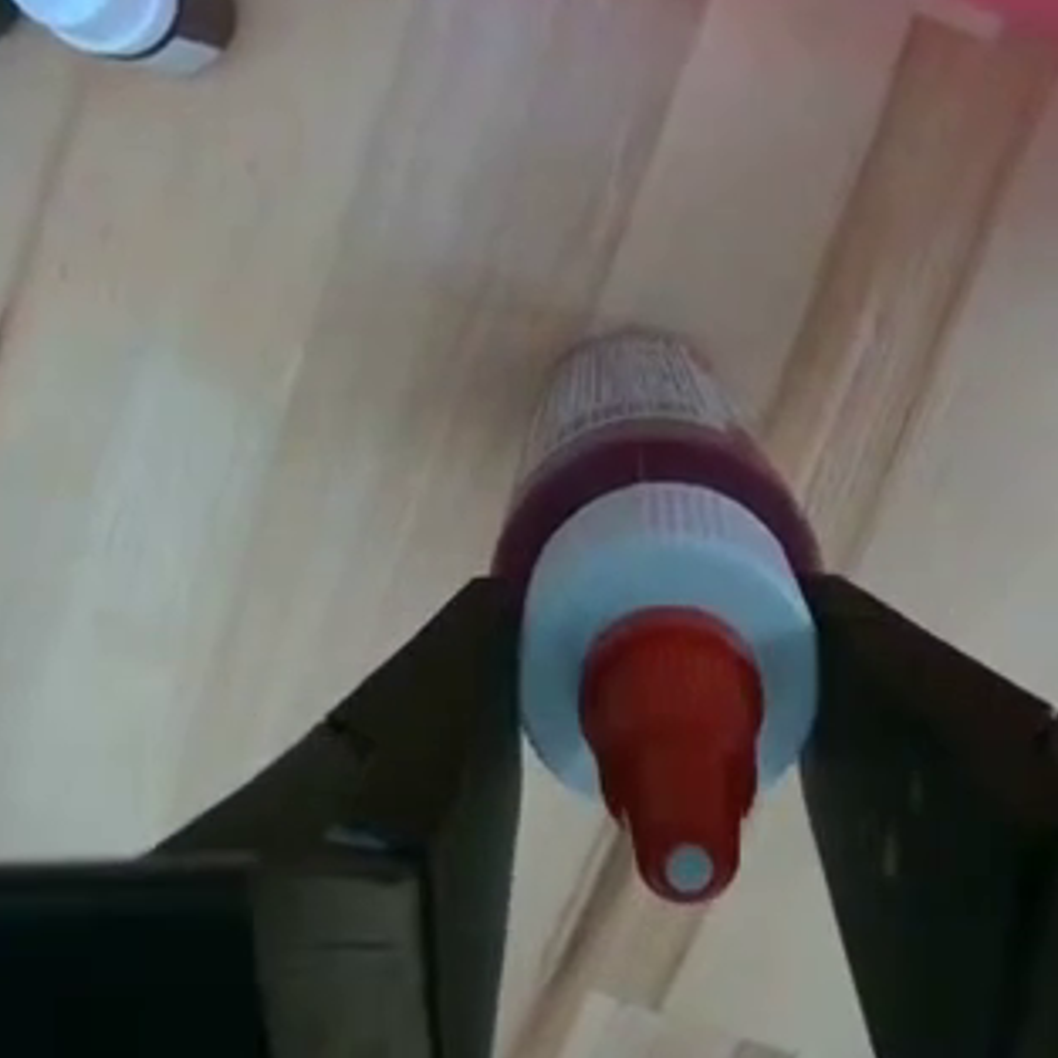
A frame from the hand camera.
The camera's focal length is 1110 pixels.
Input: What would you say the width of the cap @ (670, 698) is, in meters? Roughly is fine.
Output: 0.01 meters
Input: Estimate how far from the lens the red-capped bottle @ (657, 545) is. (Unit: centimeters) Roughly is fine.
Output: 9 centimeters
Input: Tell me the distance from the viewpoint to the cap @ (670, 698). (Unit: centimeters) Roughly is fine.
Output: 8 centimeters
